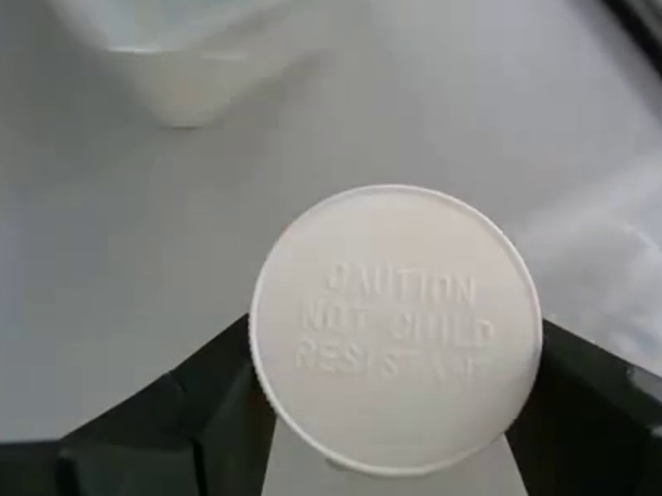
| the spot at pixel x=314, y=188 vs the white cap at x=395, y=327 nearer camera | white cap at x=395, y=327 |
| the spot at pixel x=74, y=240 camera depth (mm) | 268 |
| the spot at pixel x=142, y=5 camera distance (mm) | 304 |
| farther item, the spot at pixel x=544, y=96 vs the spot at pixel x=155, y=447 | spot at pixel x=544, y=96 |
